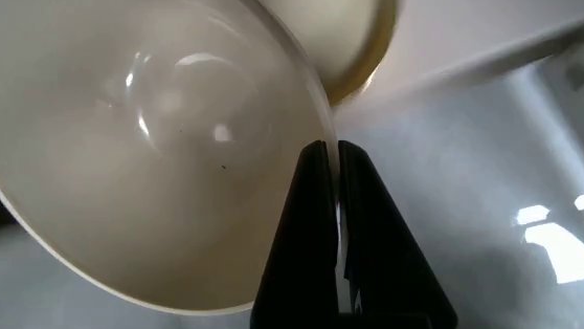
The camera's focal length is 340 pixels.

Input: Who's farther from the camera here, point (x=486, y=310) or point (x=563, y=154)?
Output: point (x=486, y=310)
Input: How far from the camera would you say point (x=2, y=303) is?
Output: about 0.556m
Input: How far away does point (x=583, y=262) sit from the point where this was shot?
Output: about 0.553m
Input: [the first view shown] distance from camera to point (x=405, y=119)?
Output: about 0.621m
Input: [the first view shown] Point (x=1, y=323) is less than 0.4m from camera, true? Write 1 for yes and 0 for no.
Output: 0
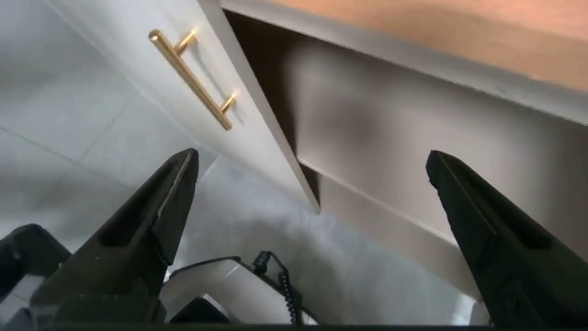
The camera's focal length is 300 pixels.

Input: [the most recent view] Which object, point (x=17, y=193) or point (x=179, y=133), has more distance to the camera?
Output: point (x=179, y=133)
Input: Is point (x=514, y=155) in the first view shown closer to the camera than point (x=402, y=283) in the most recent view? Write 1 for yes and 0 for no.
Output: 1
